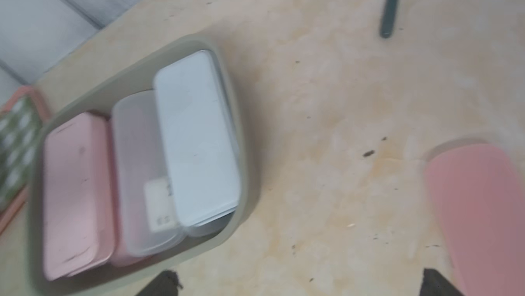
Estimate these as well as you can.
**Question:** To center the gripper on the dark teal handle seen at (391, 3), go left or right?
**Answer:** right

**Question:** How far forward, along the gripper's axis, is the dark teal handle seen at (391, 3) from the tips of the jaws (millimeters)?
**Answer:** ~286 mm

